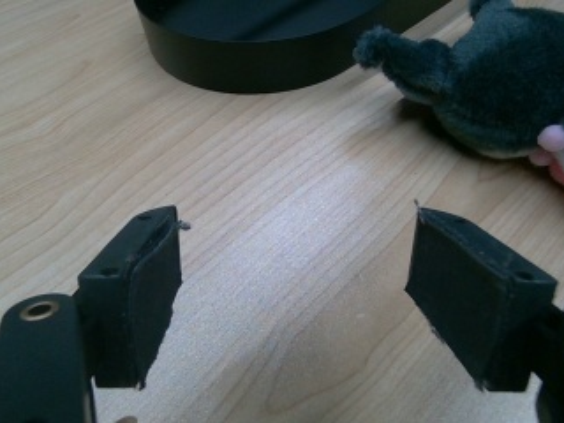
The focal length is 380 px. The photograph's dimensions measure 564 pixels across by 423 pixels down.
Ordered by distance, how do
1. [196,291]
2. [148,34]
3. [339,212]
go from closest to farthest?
[196,291] < [339,212] < [148,34]

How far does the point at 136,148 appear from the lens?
0.613 feet

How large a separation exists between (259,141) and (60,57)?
156 mm

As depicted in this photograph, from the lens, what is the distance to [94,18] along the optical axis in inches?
10.46

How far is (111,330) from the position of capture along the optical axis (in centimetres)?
6.9

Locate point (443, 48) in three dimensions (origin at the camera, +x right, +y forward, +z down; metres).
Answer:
(0.069, 0.167, -0.070)

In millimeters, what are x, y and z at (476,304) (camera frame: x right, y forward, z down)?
(37, 76, 18)

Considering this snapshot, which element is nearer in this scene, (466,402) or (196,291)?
(466,402)

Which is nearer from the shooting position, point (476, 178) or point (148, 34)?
point (476, 178)

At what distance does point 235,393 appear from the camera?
12.1 centimetres

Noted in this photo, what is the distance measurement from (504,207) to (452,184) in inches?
0.86

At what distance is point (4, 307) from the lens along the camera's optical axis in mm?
139

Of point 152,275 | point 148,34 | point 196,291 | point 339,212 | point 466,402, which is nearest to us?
point 152,275

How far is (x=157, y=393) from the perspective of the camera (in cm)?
12.1

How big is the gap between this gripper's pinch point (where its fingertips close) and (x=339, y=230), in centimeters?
4.8

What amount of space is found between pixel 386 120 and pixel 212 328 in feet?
0.43

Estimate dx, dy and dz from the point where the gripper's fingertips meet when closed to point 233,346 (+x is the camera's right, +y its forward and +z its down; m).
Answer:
(-0.020, 0.017, 0.040)

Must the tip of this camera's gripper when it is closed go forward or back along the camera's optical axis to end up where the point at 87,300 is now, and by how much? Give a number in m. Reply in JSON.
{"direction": "back", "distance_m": 0.046}

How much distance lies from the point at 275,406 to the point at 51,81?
22.1cm

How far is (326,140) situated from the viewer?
187 mm

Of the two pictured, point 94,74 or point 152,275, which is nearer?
point 152,275

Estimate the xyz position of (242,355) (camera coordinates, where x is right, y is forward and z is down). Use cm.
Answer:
(-1.4, 12.8, 4.8)

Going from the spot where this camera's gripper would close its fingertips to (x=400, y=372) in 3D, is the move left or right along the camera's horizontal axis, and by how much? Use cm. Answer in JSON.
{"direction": "right", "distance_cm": 3.5}

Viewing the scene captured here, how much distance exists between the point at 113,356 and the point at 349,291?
0.297 feet

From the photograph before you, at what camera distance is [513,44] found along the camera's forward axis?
0.15 metres

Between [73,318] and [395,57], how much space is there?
0.16 m

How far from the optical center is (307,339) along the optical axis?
0.13m
